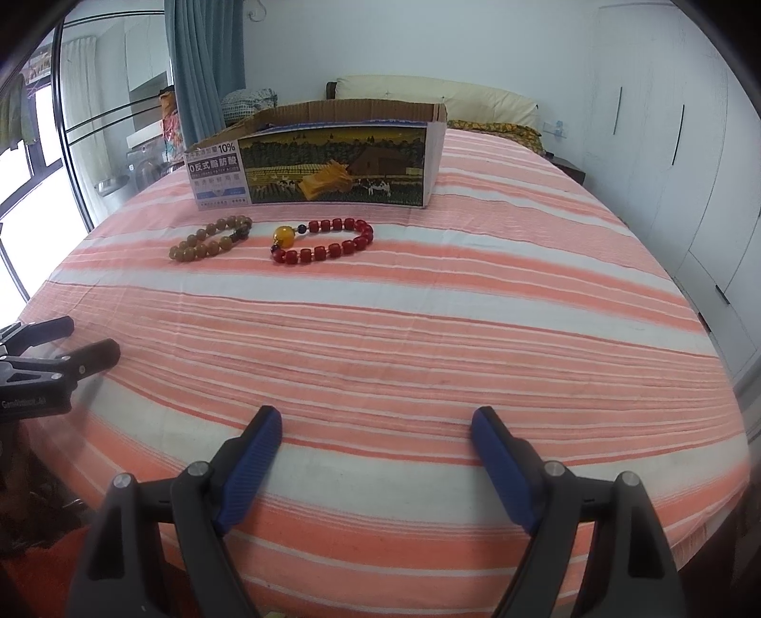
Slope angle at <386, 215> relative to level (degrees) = 0
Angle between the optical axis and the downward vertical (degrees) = 47
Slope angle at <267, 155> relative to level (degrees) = 88
